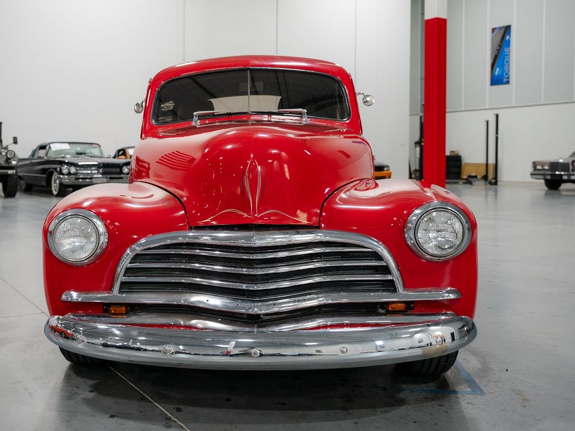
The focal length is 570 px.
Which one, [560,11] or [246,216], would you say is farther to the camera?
[560,11]

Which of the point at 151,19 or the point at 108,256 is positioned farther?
the point at 151,19

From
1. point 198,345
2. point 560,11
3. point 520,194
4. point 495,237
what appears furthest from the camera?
point 560,11

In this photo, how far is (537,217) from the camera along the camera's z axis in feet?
27.4

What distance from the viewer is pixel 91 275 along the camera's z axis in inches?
82.7

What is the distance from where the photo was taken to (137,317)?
201 cm

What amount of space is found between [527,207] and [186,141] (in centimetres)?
877

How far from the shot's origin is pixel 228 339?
186 cm

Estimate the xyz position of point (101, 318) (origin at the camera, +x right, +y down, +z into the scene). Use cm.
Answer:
(-66, 37, 203)

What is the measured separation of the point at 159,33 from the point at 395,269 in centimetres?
1497

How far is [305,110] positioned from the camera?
3.15m

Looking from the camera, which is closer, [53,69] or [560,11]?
[53,69]

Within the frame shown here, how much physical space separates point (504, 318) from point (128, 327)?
223 centimetres

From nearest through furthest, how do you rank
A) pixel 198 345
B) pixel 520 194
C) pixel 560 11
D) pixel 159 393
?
pixel 198 345 < pixel 159 393 < pixel 520 194 < pixel 560 11

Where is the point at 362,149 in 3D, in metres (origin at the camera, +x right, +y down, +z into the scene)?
(0.36, -0.32, 2.77)

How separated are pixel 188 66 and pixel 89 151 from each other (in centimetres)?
989

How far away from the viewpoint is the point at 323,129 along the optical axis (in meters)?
2.93

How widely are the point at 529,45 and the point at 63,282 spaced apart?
808 inches

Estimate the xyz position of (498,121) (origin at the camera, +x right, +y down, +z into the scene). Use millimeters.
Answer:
(7432, -3308, 20448)

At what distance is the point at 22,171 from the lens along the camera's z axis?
13.3 m

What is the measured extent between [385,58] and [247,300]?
17.4m

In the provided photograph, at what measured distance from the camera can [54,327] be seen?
202cm

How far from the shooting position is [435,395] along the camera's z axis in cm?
224
